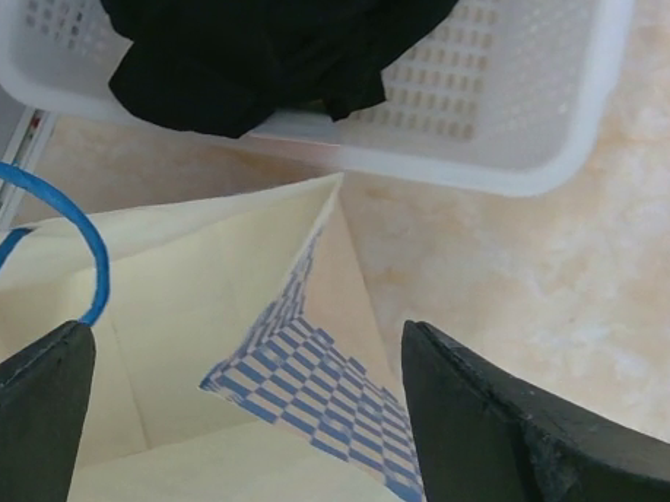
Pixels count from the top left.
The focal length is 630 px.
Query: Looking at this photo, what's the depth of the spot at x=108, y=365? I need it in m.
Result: 0.455
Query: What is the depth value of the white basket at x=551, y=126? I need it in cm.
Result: 36.7
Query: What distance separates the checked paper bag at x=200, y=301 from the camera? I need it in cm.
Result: 45.5
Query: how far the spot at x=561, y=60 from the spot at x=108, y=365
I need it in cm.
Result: 36.2
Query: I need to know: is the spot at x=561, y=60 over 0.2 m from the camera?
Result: Yes
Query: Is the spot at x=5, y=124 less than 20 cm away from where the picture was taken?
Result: No
